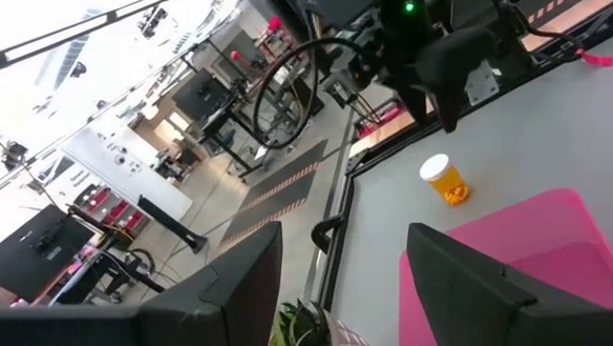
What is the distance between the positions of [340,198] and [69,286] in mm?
2848

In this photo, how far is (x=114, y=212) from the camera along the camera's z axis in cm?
429.5

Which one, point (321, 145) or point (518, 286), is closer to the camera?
point (518, 286)

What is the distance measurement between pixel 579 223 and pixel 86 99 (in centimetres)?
497.0

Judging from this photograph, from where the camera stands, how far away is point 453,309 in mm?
77

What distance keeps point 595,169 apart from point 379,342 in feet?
1.04

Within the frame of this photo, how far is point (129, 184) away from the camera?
14.490 ft

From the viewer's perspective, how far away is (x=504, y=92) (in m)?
0.57

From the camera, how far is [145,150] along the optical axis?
4695 millimetres

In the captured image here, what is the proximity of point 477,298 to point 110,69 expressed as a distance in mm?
5010

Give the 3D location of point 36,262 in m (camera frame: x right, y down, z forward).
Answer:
(-1.942, 0.642, 2.465)

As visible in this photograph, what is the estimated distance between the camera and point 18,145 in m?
3.81

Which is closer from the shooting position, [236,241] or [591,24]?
[591,24]

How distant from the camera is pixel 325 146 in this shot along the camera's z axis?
354.4 centimetres

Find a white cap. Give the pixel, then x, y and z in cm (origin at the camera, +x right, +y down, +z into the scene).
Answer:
[435, 167], at (17.9, -0.7, 46.6)

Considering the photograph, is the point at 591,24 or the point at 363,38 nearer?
the point at 363,38

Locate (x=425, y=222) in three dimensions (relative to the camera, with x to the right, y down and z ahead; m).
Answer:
(0.178, 0.074, 0.500)

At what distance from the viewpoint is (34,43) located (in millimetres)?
2623
